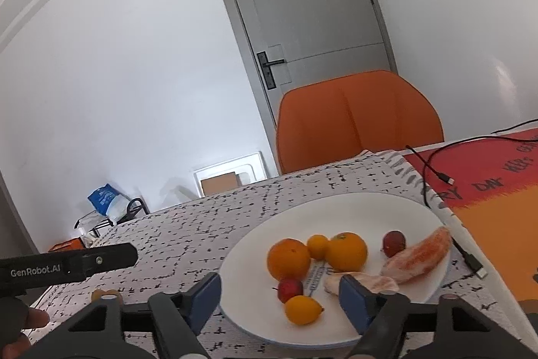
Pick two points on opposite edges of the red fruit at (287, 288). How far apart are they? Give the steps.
True span ≈ 2.2 cm
Endpoints: (277, 294), (301, 282)
Apparent span = sqrt((301 - 277)^2 + (294 - 282)^2) = 27 px
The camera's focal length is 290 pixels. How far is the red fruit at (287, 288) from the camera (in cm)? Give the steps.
Distance from the camera = focal length * true span / apparent span = 290 * 2.2 / 27 = 23.6 cm
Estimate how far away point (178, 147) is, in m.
1.792
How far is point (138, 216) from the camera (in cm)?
188.6
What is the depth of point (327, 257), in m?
0.253
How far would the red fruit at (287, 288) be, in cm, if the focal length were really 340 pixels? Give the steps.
Distance from the camera = focal length * true span / apparent span = 340 * 2.2 / 27 = 27.7 cm
